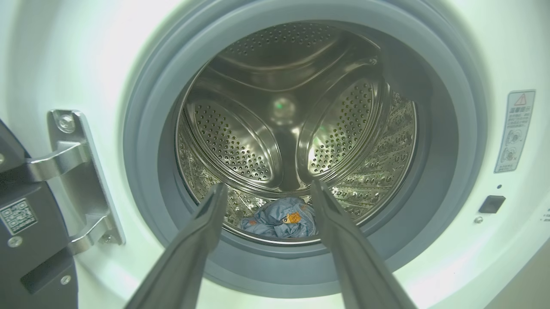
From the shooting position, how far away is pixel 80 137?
0.508ft

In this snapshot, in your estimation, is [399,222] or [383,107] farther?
[383,107]

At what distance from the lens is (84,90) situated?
0.145 metres

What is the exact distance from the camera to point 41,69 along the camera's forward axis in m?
0.134

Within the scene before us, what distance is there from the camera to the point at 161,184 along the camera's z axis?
187mm

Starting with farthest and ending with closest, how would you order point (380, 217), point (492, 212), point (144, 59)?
point (380, 217), point (492, 212), point (144, 59)

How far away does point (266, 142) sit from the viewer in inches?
20.25

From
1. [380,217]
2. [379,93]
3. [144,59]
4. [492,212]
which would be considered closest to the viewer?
[144,59]

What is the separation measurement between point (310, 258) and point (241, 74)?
347 mm

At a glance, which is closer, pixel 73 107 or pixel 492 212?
pixel 73 107

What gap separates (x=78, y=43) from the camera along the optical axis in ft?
0.431

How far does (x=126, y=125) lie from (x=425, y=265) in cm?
35.1

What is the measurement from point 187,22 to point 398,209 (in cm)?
29.6

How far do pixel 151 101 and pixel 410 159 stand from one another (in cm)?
27.5

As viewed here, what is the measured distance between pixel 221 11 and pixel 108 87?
0.312 feet

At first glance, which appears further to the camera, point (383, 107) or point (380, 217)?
point (383, 107)

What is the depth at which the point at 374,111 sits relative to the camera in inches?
19.63

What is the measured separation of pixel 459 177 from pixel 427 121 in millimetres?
62

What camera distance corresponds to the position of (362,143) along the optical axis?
53.2 cm

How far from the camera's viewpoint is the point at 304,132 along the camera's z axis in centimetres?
50.9

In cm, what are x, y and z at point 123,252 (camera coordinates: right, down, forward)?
(-15.6, 10.8, 21.4)

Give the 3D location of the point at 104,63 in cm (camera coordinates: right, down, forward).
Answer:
(-11.4, -5.8, 13.8)

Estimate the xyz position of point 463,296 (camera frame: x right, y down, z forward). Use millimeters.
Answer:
(247, 192, 254)
